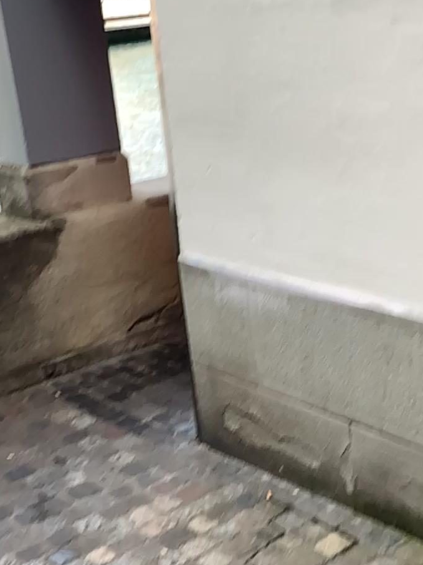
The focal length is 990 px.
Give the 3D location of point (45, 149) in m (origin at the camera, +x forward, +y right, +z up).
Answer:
(4.40, -0.71, 0.57)

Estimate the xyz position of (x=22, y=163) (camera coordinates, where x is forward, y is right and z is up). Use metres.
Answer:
(4.41, -0.81, 0.51)

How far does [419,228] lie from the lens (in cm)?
253

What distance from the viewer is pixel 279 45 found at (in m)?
2.82

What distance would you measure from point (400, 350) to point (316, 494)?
26.6 inches

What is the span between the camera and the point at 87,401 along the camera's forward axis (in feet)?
13.5

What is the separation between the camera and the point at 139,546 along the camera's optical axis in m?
2.95

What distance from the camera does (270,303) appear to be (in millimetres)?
3095

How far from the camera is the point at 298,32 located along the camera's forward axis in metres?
2.74

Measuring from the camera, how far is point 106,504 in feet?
10.6

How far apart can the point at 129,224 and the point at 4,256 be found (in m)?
0.61

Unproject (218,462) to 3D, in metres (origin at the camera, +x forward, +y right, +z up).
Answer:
(3.45, 0.02, -0.63)

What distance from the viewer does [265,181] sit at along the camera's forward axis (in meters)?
3.02

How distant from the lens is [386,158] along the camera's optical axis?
258 cm
